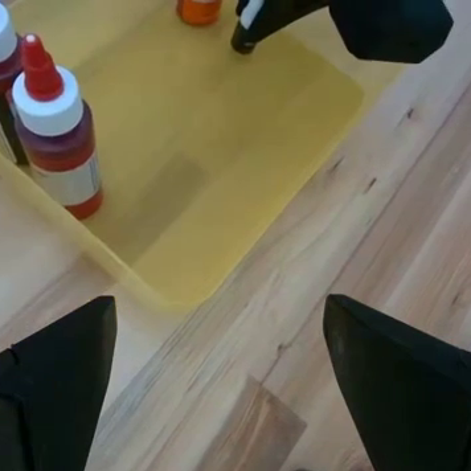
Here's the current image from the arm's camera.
the red-capped bottle at (53, 110) how wide -> 0.032 metres
How far does the red-capped bottle at (53, 110) lie from the point of view of this shot? -> 0.168 metres
